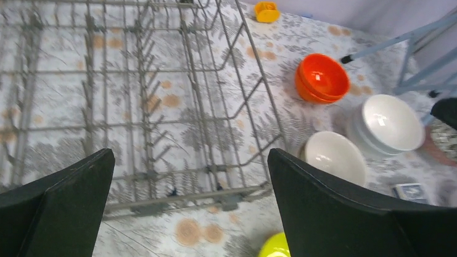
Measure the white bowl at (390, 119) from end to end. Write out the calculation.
Actual size: about 12.5 cm
Opposite edges: (361, 110), (424, 136)
Size in the image = sqrt((424 - 361)^2 + (136 - 110)^2) = 68 px
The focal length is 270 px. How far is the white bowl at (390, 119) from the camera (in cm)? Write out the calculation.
Depth = focal length * actual size / size in the image = 270 * 12.5 / 68 = 49.6 cm
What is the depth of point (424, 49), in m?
0.796
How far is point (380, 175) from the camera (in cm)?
54.2
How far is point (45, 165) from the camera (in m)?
0.410
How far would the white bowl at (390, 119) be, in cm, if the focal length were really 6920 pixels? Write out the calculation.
Depth = focal length * actual size / size in the image = 6920 * 12.5 / 68 = 1272.1 cm
